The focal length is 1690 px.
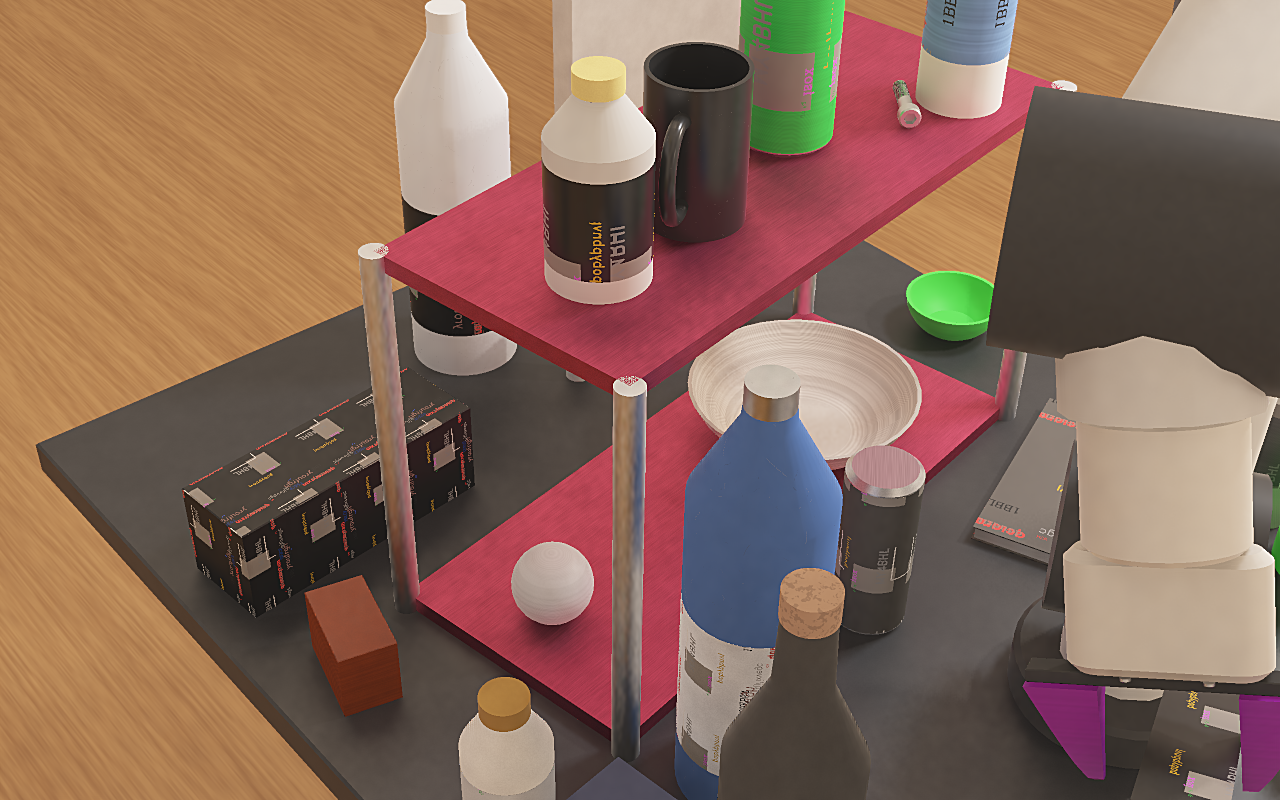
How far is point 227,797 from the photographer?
1.911 meters

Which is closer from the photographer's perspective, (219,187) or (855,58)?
(855,58)

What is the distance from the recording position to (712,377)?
53.19 inches

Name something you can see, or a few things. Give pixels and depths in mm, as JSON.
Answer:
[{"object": "bowl", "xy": [950, 304], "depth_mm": 1498}, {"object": "block", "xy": [354, 645], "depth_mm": 1096}]

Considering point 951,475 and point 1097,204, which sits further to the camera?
point 951,475

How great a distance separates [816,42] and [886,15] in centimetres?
261.7

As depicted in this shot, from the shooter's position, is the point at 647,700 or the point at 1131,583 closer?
the point at 1131,583

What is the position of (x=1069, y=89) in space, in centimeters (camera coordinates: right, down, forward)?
(30.5, -22.0, 120.0)

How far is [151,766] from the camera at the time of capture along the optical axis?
194.5 cm

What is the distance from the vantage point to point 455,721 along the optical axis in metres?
1.114

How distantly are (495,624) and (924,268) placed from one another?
1.771 metres

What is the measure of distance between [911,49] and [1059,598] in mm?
436

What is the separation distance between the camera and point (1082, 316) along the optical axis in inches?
26.04

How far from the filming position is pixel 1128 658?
2.344ft

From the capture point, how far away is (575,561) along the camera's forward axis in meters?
1.145

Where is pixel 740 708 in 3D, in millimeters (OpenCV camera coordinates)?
(59, 180, 988)

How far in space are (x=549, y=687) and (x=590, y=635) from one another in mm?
55

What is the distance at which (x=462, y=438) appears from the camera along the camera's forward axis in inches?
49.86
